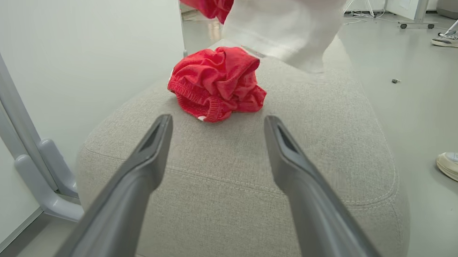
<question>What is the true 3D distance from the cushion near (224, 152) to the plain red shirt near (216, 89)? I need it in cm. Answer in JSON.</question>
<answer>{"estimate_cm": 10.0}</answer>
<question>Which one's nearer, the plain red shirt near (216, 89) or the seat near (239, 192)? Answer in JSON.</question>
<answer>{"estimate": "seat"}</answer>
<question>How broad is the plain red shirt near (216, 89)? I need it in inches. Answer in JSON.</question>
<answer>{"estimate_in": 5.8}</answer>
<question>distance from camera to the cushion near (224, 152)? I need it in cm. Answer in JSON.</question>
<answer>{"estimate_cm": 33.6}</answer>
